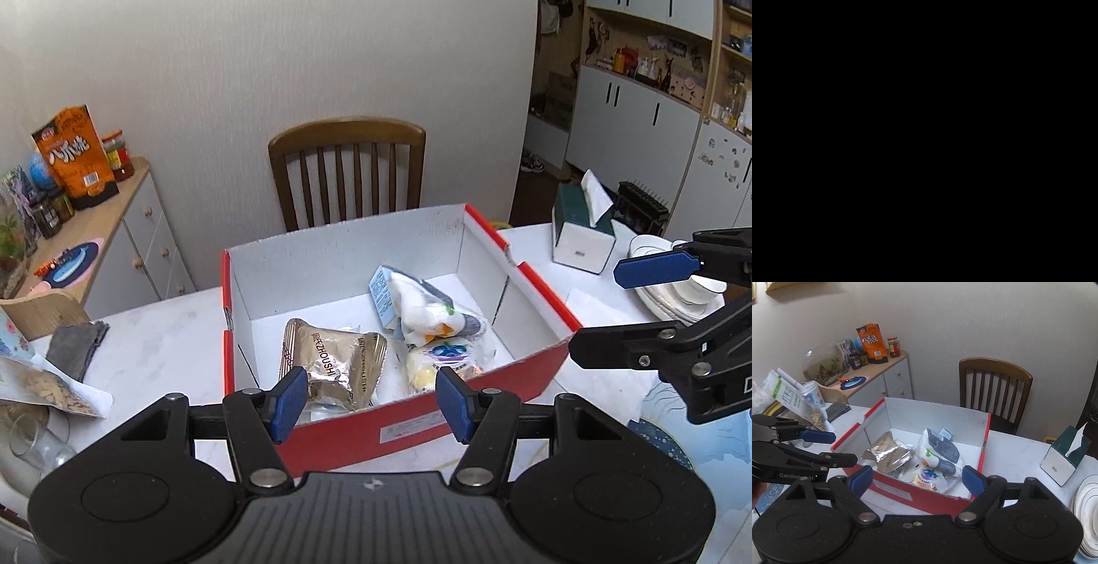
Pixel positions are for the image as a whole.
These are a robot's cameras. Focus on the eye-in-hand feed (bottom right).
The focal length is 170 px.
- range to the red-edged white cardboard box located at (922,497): 24.6 cm
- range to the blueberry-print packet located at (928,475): 30.7 cm
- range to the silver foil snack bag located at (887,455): 33.2 cm
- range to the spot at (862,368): 95.7 cm
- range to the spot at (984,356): 91.5 cm
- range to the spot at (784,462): 10.6 cm
